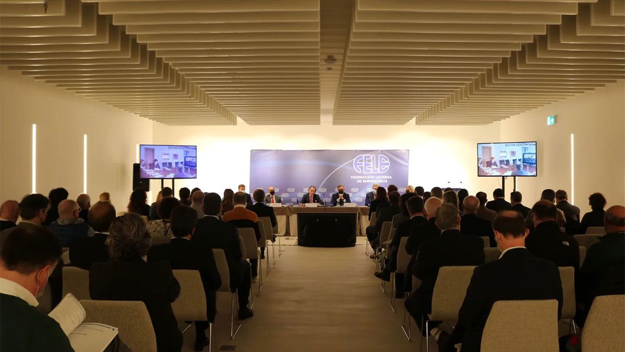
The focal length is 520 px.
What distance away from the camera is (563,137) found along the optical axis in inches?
426

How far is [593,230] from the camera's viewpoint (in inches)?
221

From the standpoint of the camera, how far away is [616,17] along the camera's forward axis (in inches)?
202

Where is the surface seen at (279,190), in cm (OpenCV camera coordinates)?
(-96, 41, 1505)

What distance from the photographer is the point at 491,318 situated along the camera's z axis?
2.54m

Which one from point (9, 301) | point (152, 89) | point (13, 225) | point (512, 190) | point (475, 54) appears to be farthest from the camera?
point (512, 190)

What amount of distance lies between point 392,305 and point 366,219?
238 inches

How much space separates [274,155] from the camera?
50.0 feet

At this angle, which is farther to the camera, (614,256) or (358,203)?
(358,203)

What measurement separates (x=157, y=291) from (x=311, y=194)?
30.0 feet

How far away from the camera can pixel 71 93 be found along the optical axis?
32.2 feet

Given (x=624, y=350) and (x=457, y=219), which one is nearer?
(x=624, y=350)

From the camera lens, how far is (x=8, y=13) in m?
4.95

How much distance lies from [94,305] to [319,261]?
615 cm

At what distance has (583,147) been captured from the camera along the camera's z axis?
32.6 ft

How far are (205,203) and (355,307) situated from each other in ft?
6.33

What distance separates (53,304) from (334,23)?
5.17 metres

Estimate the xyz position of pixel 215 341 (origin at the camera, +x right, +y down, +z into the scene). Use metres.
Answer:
(-0.77, 1.31, 4.10)

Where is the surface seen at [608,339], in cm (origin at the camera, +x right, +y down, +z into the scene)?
(147, 81, 258)

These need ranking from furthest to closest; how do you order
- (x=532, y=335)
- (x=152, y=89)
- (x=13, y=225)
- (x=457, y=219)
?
(x=152, y=89) → (x=13, y=225) → (x=457, y=219) → (x=532, y=335)

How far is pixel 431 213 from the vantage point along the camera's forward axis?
16.7 feet

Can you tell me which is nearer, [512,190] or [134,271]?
[134,271]

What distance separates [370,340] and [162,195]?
4448mm
